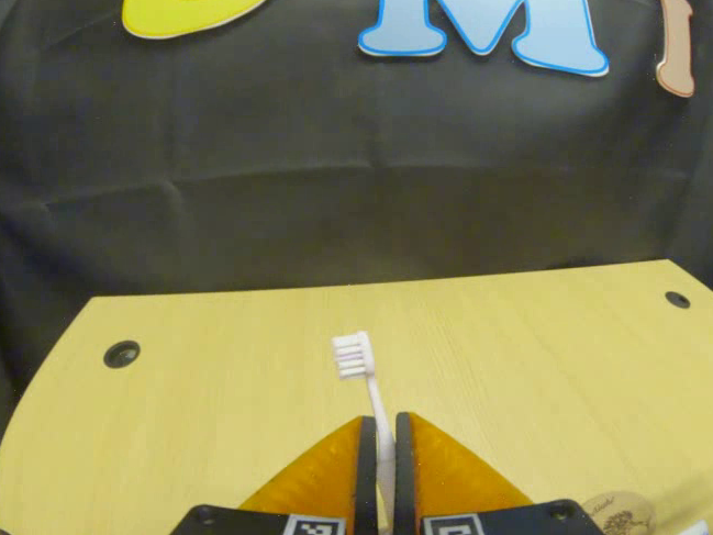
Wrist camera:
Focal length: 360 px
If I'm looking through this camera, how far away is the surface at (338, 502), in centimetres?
Around 7.9 cm
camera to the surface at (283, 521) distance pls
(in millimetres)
Around 65 mm
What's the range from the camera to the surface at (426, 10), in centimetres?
Around 36.0 cm
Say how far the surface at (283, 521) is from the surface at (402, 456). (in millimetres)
Around 55 mm
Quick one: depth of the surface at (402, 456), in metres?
Around 0.107 m
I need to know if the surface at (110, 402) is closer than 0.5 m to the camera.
Yes
